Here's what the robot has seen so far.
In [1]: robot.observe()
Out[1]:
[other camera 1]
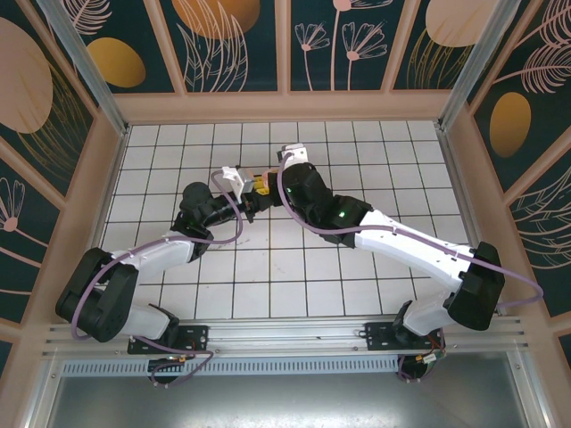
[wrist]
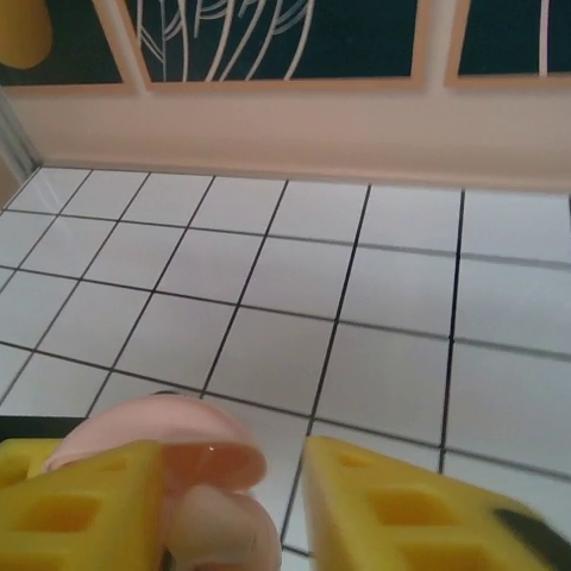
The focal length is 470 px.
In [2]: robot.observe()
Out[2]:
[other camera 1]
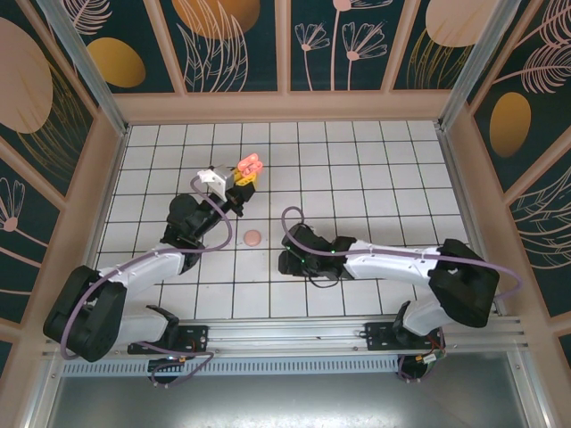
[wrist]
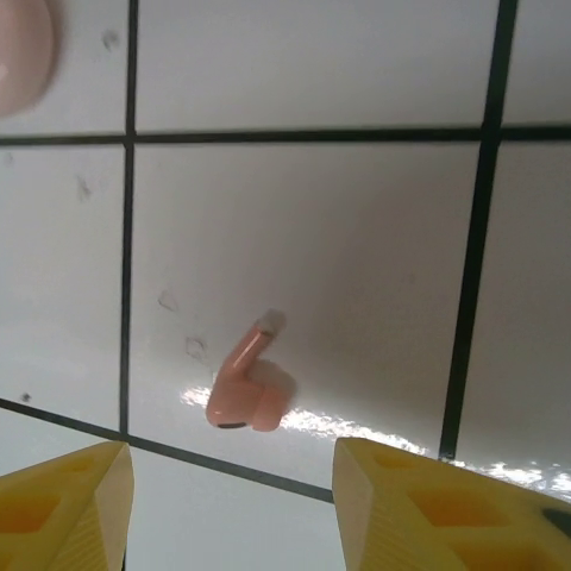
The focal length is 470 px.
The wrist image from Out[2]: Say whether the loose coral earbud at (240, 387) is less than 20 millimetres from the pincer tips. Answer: no
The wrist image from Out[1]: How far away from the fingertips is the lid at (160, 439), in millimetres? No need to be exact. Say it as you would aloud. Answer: fifteen millimetres
